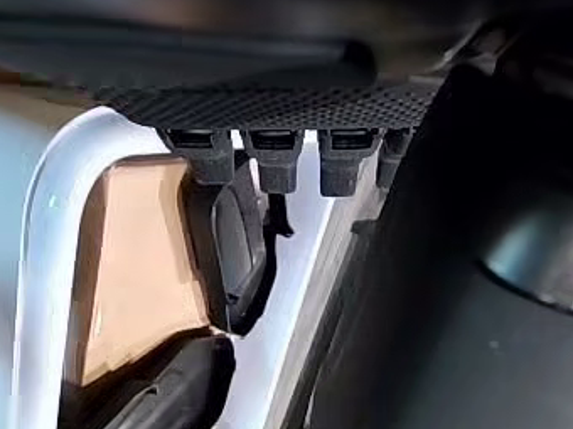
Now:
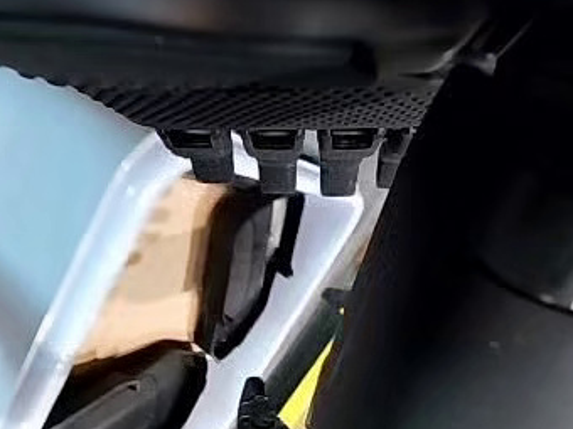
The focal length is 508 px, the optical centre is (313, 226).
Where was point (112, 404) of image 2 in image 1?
[137, 412]
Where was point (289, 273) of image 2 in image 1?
[289, 232]
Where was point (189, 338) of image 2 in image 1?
[205, 323]
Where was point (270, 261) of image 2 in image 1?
[265, 224]
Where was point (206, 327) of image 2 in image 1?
[216, 308]
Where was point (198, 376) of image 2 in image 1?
[226, 356]
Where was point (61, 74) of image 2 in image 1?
on the gripper
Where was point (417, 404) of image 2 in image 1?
on the gripper
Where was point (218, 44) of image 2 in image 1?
on the gripper
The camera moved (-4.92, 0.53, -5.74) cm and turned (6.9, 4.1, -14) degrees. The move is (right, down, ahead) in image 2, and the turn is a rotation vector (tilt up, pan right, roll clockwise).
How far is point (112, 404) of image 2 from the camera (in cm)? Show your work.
In image 1: (137, 412)
Lens distortion: small
Corrected for the turn = (137, 412) rotated by (-6.9, -4.1, 14) degrees = (34, 434)
Parallax in x = 34 - 112 = -78 px
Pixels from centre = 34 - 313 = -279 px
Depth = (focal length * move right - pixels from centre * move ahead) / parallax = (508 * (-4.92) - (-279) * (-5.74)) / (-78) = (-2499.36 - 1601.46) / (-78) = -4100.82 / (-78) = 52.6 cm
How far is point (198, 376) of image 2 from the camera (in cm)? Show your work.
In image 1: (226, 356)
Lens distortion: small
Corrected for the turn = (226, 356) rotated by (-6.9, -4.1, 14) degrees = (146, 395)
Parallax in x = 146 - 198 = -52 px
Pixels from centre = 146 - 313 = -167 px
Depth = (focal length * move right - pixels from centre * move ahead) / parallax = (508 * (-4.92) - (-167) * (-5.74)) / (-52) = (-2499.36 - 958.58) / (-52) = -3457.94 / (-52) = 66.5 cm
